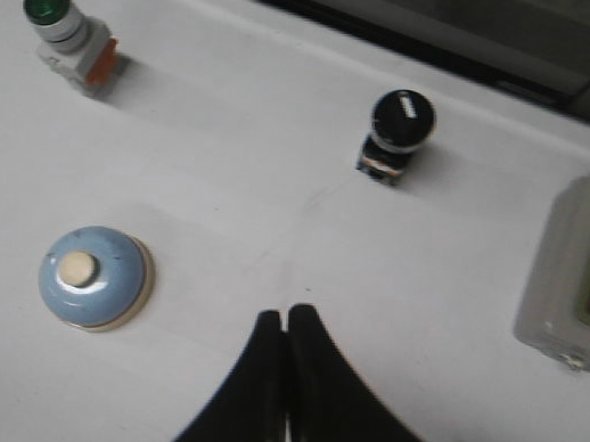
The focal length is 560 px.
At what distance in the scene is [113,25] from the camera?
39.2 cm

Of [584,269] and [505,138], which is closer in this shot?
[584,269]

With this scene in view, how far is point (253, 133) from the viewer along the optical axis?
37.5 centimetres

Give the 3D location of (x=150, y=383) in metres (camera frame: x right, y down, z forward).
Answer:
(-0.085, 0.096, 0.335)

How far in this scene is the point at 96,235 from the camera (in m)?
0.323

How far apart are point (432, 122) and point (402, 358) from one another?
0.141m

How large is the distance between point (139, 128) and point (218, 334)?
0.147 meters

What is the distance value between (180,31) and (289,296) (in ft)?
0.663

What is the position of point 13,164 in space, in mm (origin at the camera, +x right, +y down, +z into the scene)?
(-185, -37, 365)

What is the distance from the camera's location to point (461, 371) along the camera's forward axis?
0.341m

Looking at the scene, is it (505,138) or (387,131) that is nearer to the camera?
(387,131)

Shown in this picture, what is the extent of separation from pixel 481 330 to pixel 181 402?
0.603 feet

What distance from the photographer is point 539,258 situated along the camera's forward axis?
13.40 inches

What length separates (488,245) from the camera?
14.17 inches

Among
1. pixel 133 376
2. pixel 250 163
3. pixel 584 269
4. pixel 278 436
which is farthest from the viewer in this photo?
pixel 250 163

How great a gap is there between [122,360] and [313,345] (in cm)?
27.2

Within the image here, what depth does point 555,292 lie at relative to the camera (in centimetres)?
30.4

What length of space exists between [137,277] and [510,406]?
0.757ft

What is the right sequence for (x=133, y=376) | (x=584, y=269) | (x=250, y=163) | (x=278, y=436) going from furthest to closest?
1. (x=250, y=163)
2. (x=133, y=376)
3. (x=584, y=269)
4. (x=278, y=436)

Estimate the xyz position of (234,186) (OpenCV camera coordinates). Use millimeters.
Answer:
(-40, -23, 366)

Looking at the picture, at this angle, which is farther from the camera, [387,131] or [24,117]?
[24,117]

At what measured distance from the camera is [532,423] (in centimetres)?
33.5

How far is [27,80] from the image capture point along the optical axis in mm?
380
